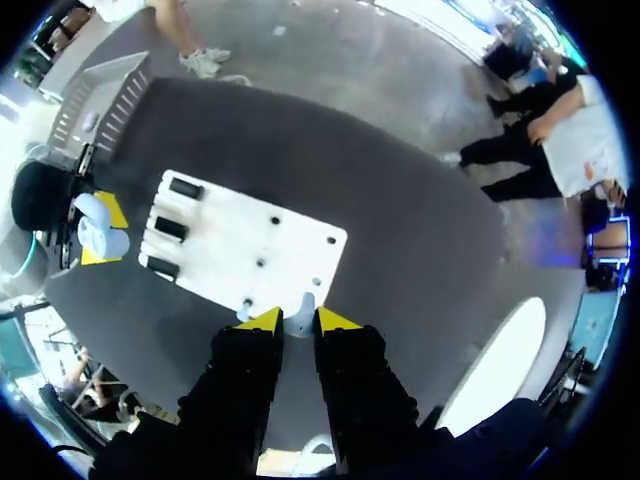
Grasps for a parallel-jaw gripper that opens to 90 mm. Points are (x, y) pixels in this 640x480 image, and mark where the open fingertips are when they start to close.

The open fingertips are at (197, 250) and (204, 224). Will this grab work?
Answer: No

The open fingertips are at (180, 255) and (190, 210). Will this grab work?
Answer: Yes

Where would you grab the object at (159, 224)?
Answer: [[171, 242], [180, 214]]

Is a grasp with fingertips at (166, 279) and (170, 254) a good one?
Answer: Yes

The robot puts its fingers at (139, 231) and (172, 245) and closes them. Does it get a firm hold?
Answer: No

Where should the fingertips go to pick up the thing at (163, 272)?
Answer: [[165, 279], [170, 253]]

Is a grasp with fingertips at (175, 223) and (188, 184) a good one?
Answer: No

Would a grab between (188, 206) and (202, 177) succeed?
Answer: Yes

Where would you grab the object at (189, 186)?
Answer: [[184, 204], [194, 177]]

